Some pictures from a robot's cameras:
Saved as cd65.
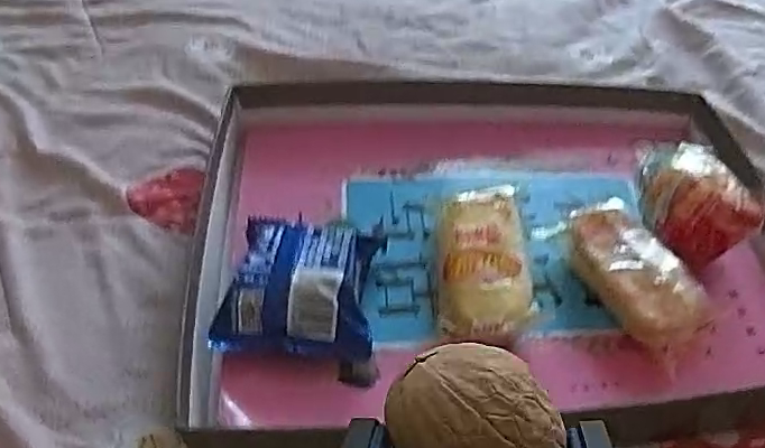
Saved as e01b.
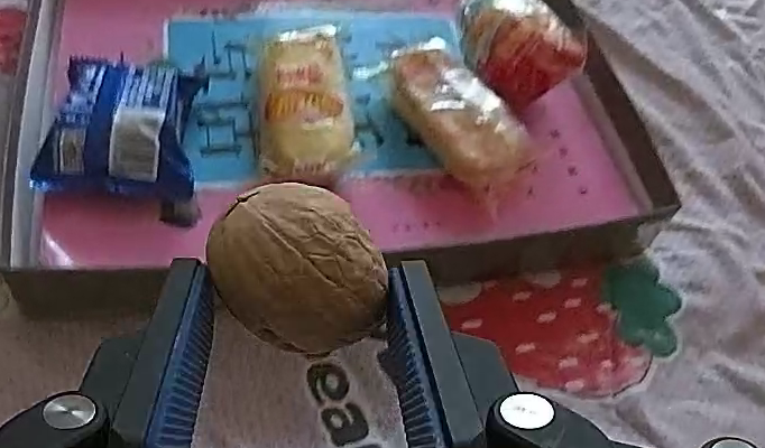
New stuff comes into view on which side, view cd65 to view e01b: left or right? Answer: right
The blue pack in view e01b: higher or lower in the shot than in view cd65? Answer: higher
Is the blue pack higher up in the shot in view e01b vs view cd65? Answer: yes
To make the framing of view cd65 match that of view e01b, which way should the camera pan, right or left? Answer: right
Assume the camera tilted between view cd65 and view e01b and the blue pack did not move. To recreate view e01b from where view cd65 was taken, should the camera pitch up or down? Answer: down
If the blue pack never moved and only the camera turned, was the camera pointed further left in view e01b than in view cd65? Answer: no
